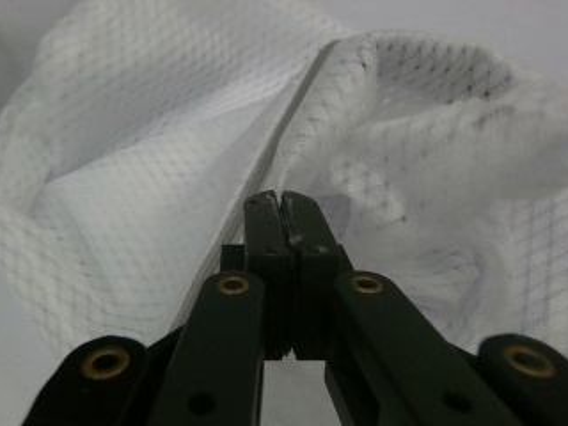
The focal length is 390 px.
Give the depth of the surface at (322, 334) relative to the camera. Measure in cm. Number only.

7.8

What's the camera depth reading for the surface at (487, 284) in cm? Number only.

14.1

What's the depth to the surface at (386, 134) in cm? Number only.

14.8

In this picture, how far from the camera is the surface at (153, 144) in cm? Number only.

21.5

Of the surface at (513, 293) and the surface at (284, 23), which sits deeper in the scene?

surface at (284, 23)

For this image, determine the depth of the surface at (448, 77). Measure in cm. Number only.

15.4

